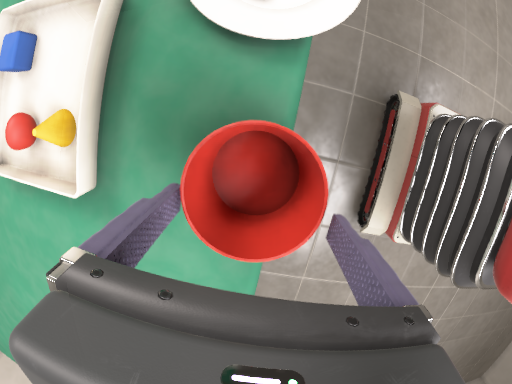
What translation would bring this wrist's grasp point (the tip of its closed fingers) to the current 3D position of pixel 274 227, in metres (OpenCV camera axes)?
(0.017, 0.017, 0.028)

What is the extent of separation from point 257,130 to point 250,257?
4.69 inches

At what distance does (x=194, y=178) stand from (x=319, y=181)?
3.99 inches

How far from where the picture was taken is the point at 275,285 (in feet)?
4.00

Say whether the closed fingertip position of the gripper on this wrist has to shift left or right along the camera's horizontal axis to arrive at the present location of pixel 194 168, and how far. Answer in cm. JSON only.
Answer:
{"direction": "left", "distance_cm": 4.9}

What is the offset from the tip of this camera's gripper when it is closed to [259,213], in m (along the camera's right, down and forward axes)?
(0.003, 0.006, 0.057)

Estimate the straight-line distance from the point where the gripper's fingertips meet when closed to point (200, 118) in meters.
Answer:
0.11

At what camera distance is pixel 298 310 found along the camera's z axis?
0.234 ft

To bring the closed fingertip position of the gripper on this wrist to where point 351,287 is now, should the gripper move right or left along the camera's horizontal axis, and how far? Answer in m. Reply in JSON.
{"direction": "right", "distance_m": 0.059}

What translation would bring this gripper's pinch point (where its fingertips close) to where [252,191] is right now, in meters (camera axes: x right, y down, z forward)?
(-0.004, -0.018, 0.050)

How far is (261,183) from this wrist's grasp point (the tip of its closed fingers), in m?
0.05

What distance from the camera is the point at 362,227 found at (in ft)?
3.38

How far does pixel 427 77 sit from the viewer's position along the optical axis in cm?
89.9

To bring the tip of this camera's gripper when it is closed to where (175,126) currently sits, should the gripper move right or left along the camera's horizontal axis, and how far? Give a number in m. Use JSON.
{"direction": "left", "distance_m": 0.083}

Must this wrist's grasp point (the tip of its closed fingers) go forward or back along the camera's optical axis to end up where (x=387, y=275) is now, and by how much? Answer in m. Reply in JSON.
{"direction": "back", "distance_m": 0.089}

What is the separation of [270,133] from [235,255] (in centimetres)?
12.0

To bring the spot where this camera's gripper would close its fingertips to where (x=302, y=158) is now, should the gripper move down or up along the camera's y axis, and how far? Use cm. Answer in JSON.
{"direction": "up", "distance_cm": 4.7}

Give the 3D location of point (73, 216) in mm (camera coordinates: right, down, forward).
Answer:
(-247, 33, 276)

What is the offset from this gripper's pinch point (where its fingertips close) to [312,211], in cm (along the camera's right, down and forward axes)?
(4.6, -0.1, -0.4)

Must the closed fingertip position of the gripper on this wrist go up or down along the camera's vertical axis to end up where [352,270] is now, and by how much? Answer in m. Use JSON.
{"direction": "down", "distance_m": 0.033}
